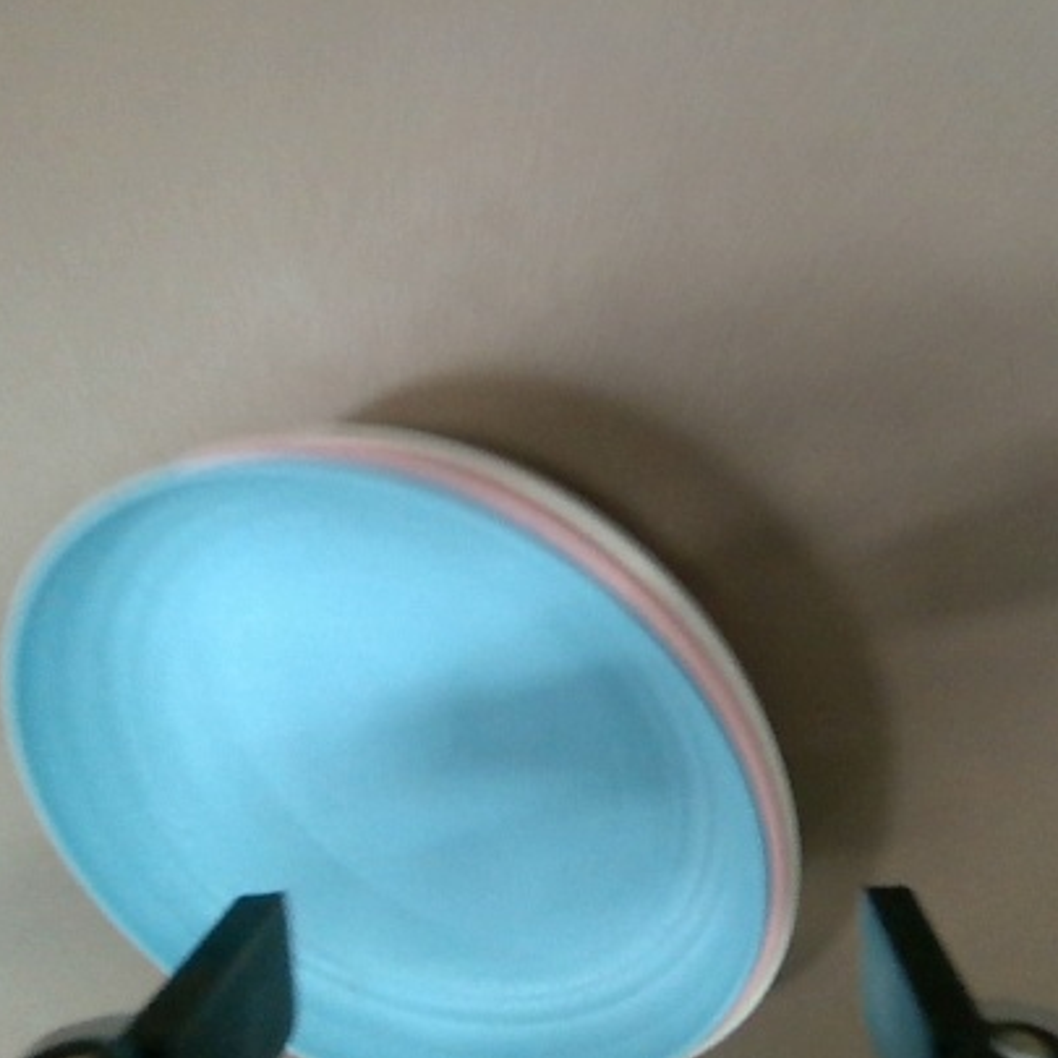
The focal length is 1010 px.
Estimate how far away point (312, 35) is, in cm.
22.1
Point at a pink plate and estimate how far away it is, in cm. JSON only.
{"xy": [724, 690], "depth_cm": 20.4}
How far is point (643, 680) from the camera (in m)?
0.221
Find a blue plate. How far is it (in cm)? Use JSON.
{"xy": [393, 769], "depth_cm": 26.1}
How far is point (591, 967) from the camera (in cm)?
26.4
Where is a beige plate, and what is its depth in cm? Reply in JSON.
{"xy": [756, 758], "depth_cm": 20.6}
